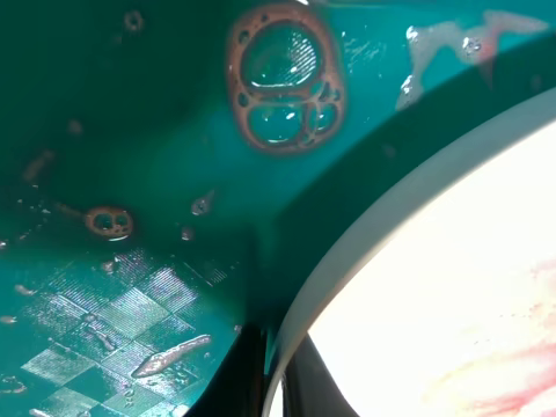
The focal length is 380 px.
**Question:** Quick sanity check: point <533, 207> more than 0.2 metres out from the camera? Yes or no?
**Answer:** no

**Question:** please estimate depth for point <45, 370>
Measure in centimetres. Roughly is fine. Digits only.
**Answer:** 9

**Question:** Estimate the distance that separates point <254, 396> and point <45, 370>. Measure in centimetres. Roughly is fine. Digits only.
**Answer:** 6

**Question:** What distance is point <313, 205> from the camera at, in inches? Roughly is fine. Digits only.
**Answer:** 3

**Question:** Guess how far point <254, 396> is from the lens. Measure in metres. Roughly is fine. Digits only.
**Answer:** 0.07

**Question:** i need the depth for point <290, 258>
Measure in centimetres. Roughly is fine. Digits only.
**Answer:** 9

